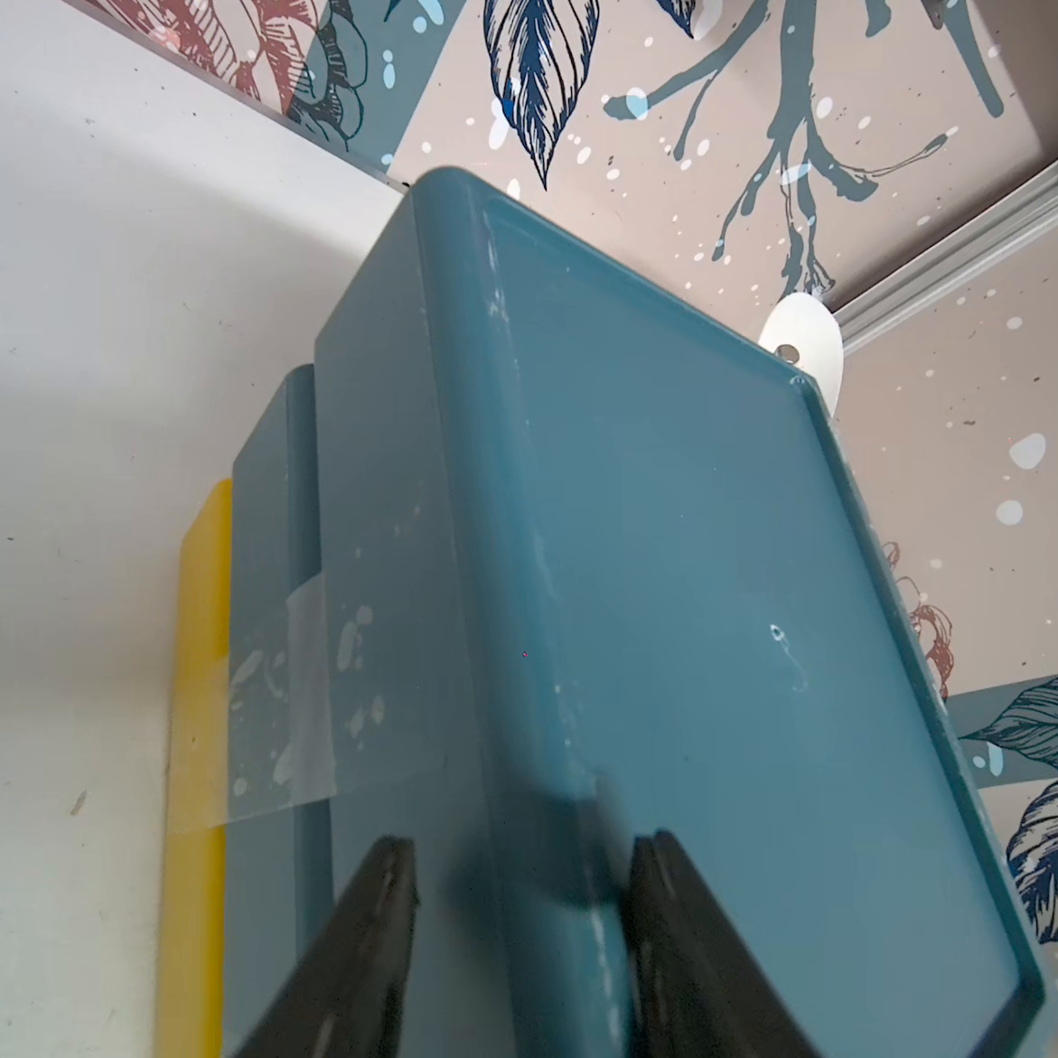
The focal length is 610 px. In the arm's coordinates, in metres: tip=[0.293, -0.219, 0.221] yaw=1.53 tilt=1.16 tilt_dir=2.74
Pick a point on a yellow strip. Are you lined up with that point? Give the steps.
Yellow strip: at (188, 1015)
Going straight down, the gripper lands at: (524, 855)
Gap right in the image ≈ 0.002 m
Gap up in the image ≈ -0.031 m
Image right, in the arm's axes = (cos(yaw), sin(yaw)) = (cos(1.53), sin(1.53)) = (0.041, 0.999)
Image up, in the arm's axes = (-sin(yaw), cos(yaw)) = (-0.999, 0.041)
Move = gap right × image right + gap up × image up = 0.002 × (0.041, 0.999) + (-0.031) × (-0.999, 0.041) = (0.031, 0.001) m
New position = tip + move = (0.293, -0.219) + (0.031, 0.001) = (0.324, -0.218) m
Length of the move = √(0.031² + 0.001²) = 0.031 m
Lined up (within 0.02 m)? 0.031 ≥ 0.02, so no
